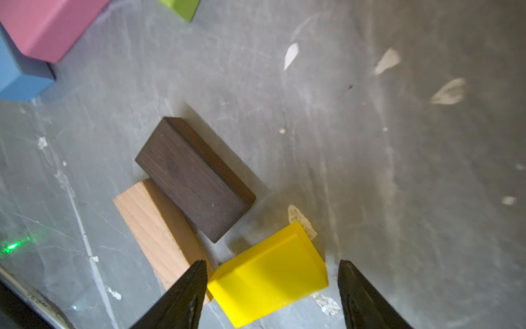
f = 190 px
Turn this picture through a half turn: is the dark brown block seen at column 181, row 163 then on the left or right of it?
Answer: right
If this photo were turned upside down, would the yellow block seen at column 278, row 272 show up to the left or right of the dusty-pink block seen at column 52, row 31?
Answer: left
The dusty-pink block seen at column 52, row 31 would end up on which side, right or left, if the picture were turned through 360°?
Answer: left
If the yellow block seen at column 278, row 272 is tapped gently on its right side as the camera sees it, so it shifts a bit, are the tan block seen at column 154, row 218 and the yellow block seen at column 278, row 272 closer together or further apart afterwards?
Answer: closer together
